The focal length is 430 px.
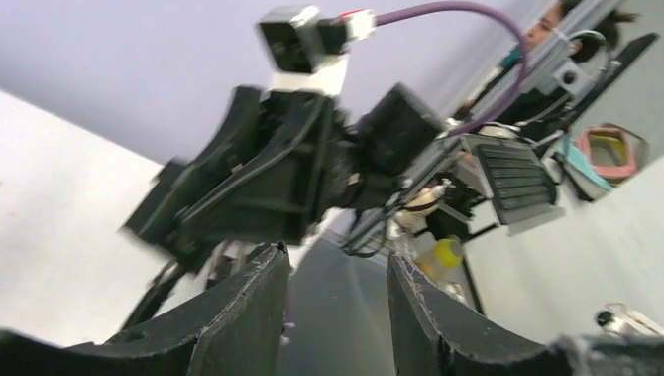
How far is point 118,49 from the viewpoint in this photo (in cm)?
74.1

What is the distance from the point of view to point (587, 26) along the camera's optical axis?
2.185 feet

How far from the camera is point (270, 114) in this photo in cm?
30.6

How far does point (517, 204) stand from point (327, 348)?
433mm

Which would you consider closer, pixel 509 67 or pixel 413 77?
pixel 509 67

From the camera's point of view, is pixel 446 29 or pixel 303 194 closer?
pixel 303 194

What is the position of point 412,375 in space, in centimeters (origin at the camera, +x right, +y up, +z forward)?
(1.6, -3.6, 8.1)

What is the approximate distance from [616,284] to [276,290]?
2.525 metres

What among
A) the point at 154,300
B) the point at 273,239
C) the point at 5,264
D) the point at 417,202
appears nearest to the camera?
the point at 154,300

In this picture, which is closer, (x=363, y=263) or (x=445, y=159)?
(x=445, y=159)

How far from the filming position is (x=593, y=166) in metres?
2.487

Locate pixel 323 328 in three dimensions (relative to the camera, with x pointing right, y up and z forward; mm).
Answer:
(-15, -264, 795)

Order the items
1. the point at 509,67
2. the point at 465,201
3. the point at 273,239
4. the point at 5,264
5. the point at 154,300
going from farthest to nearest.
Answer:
the point at 465,201 → the point at 509,67 → the point at 5,264 → the point at 273,239 → the point at 154,300

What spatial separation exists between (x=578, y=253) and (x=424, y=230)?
4.075 feet

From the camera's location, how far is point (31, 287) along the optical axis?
1.796 feet

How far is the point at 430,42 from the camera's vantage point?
2.560ft

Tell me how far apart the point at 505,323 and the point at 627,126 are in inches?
54.36

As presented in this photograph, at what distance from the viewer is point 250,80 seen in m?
0.786

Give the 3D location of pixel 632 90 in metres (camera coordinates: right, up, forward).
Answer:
(1.812, 0.585, 2.508)

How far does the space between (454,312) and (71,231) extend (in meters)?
0.674

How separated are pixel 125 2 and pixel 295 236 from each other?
2.004ft

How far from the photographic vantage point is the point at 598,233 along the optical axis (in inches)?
91.20

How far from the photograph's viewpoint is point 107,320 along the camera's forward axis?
57.5cm
